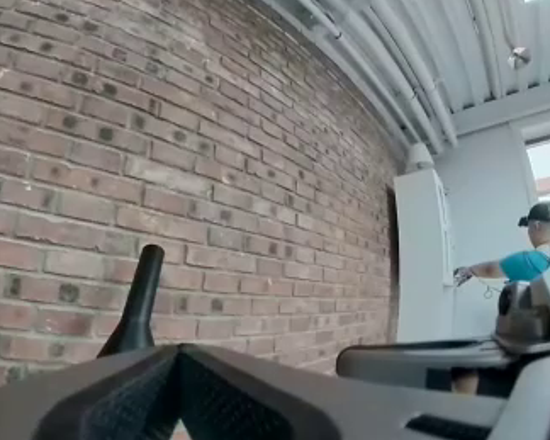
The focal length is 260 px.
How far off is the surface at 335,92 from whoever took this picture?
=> about 1411 millimeters
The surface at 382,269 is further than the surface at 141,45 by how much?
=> about 989 millimeters
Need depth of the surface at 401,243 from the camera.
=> about 1608 millimeters
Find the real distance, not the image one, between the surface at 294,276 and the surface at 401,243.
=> about 1018 millimeters
